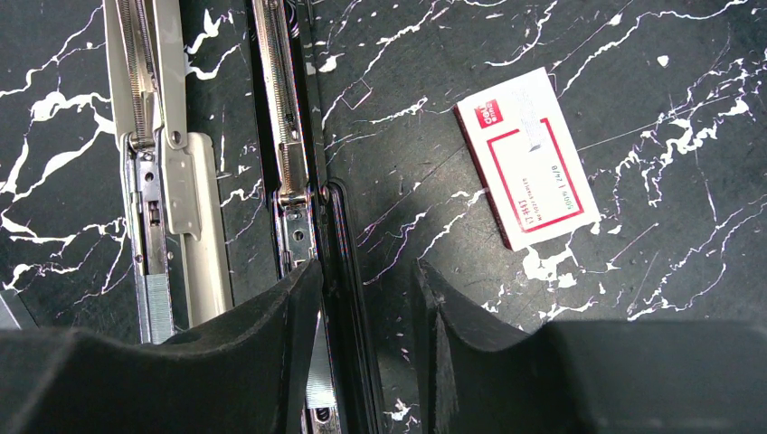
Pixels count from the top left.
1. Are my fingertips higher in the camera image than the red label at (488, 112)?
no
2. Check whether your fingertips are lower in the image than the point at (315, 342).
no
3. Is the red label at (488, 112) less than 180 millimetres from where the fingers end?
yes
